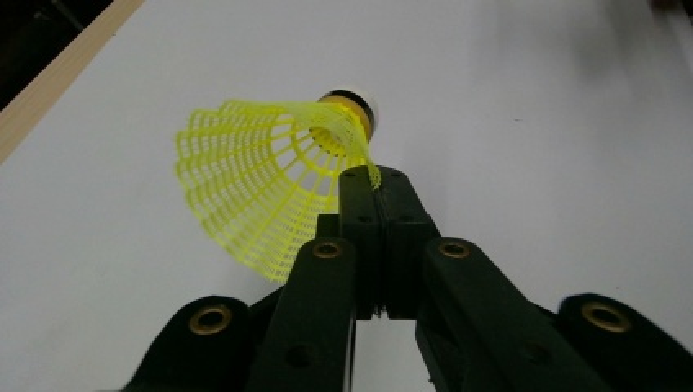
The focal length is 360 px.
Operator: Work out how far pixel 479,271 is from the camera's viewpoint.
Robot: Estimated at 67 mm.
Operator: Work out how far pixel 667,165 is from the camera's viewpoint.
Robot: Estimated at 199 mm.
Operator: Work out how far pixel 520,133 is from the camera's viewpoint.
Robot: Estimated at 226 mm.
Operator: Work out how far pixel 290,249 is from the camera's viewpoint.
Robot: Estimated at 156 mm.
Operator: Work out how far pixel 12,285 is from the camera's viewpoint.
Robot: Estimated at 211 mm.
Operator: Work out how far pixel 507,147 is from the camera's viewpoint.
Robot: Estimated at 221 mm.
